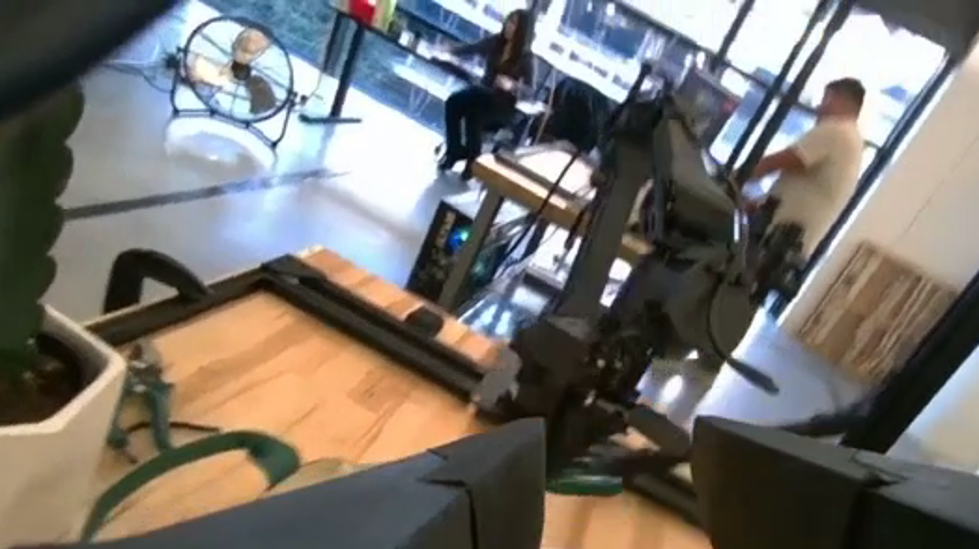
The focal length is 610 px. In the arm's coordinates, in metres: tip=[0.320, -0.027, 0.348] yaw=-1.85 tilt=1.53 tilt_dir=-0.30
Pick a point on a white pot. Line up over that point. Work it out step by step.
White pot: at (28, 460)
Spot straight below the gripper: below the picture
Error right in the picture ≈ -0.206 m
Error up in the picture ≈ 0.172 m
Picture right, in the arm's axes = (cos(yaw), sin(yaw)) = (cos(-1.85), sin(-1.85)) = (-0.276, -0.961)
Picture up, in the arm's axes = (-sin(yaw), cos(yaw)) = (0.961, -0.276)
Move = error right * picture right + error up * picture up = -0.206 * (-0.276, -0.961) + 0.172 * (0.961, -0.276) = (0.222, 0.150) m
Target = tip + move = (0.320, -0.027) + (0.222, 0.150) = (0.542, 0.123) m
Length of the move = sqrt(0.222^2 + 0.150^2) = 0.268 m
Lined up before the move (within 0.02 m)? 0.268 >= 0.02, so no
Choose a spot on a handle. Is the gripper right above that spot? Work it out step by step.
Handle: at (273, 456)
Spot straight below the gripper: below the picture
Error right in the picture ≈ -0.098 m
Error up in the picture ≈ 0.204 m
Picture right, in the arm's axes = (cos(yaw), sin(yaw)) = (cos(-1.85), sin(-1.85)) = (-0.276, -0.961)
Picture up, in the arm's axes = (-sin(yaw), cos(yaw)) = (0.961, -0.276)
Move = error right * picture right + error up * picture up = -0.098 * (-0.276, -0.961) + 0.204 * (0.961, -0.276) = (0.223, 0.038) m
Target = tip + move = (0.320, -0.027) + (0.223, 0.038) = (0.543, 0.011) m
Length of the move = sqrt(0.223^2 + 0.038^2) = 0.226 m
Lined up (within 0.02 m)? 0.226 >= 0.02, so no
